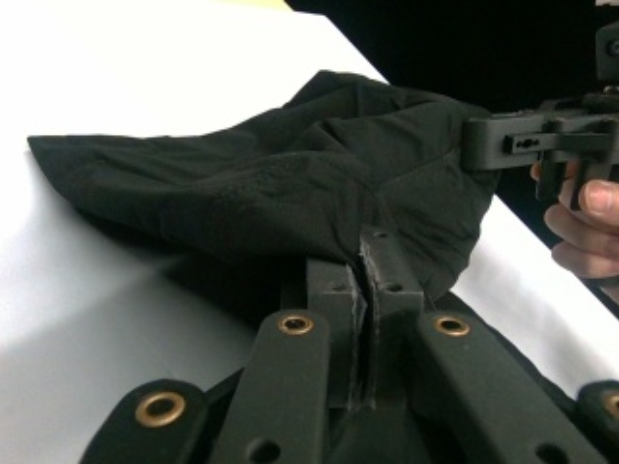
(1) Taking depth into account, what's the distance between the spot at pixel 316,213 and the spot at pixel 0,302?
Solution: 10.3 centimetres.
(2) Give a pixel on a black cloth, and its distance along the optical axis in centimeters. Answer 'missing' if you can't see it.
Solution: 287,182, 11.5 centimetres
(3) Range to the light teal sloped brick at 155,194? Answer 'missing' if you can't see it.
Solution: missing
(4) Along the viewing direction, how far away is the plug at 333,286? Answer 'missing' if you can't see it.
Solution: missing
